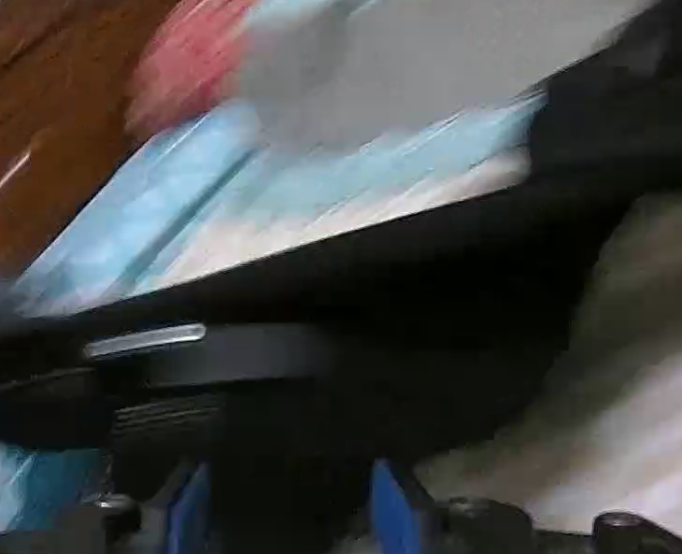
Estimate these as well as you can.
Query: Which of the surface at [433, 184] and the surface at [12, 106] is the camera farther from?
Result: Checking the surface at [433, 184] against the surface at [12, 106], the farther from the camera turns out to be the surface at [12, 106].
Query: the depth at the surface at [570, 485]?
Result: From the viewpoint of this photo, the surface at [570, 485] is 22.9 centimeters away.
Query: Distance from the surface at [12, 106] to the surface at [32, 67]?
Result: The straight-line distance between the surface at [32, 67] and the surface at [12, 106] is 8.4 centimeters.
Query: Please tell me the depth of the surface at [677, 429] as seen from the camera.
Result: The estimated depth of the surface at [677, 429] from the camera is 21.5 centimeters.
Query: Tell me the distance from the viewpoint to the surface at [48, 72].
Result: The picture puts the surface at [48, 72] at a depth of 110.9 centimeters.
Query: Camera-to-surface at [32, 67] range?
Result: The camera is separated from the surface at [32, 67] by 109.2 centimeters.
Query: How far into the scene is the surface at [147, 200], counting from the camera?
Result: From the viewpoint of this photo, the surface at [147, 200] is 86.7 centimeters away.
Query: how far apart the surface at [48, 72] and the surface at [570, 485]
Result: A string stretched from the surface at [48, 72] to the surface at [570, 485] would measure 114.2 centimeters.
